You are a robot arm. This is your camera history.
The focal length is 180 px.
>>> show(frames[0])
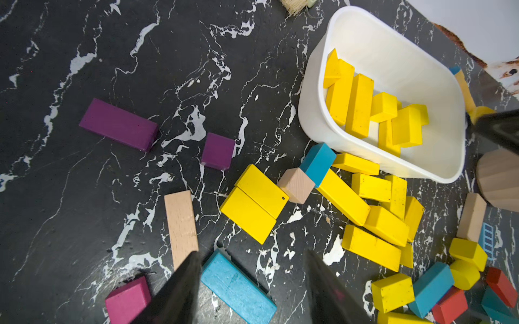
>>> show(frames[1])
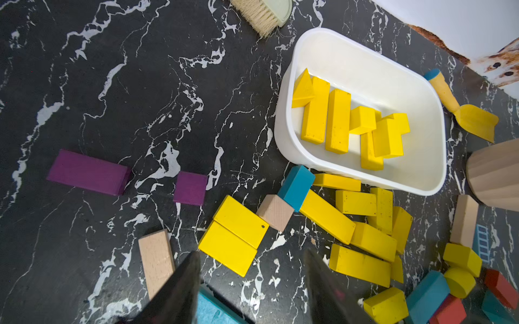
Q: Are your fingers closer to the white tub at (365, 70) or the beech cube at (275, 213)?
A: beech cube
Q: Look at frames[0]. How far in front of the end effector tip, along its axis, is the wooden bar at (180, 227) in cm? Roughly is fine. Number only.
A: 7
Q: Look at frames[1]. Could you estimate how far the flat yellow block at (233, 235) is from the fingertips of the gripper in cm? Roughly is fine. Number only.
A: 11
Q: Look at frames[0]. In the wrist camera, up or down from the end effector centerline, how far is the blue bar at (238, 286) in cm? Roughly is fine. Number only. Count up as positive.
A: -11
